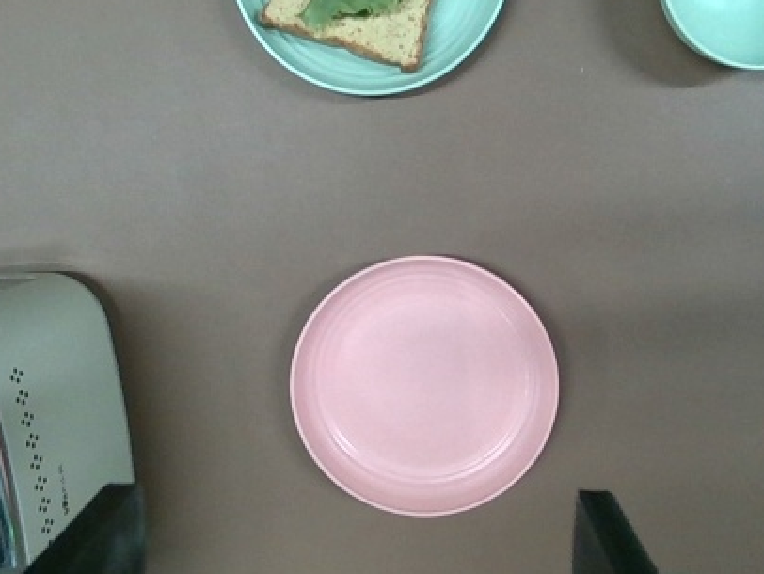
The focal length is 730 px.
**Question:** Which way is the pale pink plate at 426,382, left or right of the gripper jaws?
**Answer:** right

**Question:** I want to know how far the pale pink plate at 426,382 is from the camera. (Unit: cm)
**Answer:** about 56.0 cm

